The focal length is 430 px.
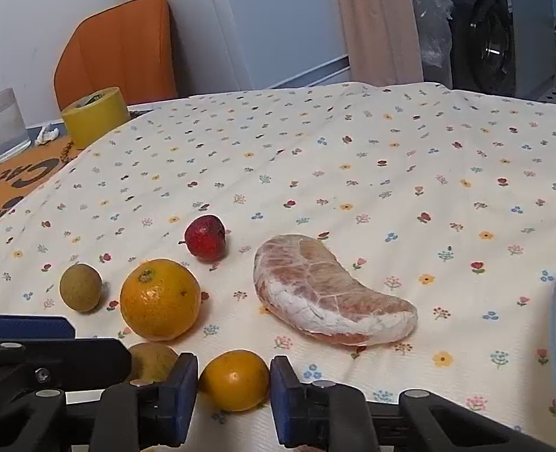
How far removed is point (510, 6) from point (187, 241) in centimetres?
195.6

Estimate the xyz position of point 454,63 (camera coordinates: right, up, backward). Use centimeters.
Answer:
(63.7, 58.4, -138.1)

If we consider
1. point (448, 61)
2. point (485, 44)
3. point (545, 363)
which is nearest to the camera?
point (545, 363)

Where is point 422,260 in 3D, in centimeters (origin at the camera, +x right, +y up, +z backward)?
(7.1, -1.6, -20.3)

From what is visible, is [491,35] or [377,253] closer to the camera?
[377,253]

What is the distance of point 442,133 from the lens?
0.296 metres

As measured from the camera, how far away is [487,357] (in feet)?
0.498

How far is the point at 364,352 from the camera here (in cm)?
16.9

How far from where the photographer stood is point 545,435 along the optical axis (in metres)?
0.119

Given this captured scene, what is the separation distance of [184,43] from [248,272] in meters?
0.959

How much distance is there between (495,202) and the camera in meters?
0.231

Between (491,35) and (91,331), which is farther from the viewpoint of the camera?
(491,35)

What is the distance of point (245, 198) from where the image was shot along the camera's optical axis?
283 millimetres

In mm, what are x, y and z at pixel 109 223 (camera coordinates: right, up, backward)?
(-123, 3, -300)

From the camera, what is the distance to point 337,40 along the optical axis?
106.0 centimetres

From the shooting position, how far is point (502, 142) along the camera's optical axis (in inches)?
11.28

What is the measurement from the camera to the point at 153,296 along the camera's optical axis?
0.601ft

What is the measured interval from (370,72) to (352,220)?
0.986m

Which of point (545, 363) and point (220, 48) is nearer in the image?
point (545, 363)

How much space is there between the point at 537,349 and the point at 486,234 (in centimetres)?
7.6

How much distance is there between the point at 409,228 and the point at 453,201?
0.038 meters

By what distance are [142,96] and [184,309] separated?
3.083 ft

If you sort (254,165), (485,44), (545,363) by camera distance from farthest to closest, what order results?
(485,44) > (254,165) > (545,363)
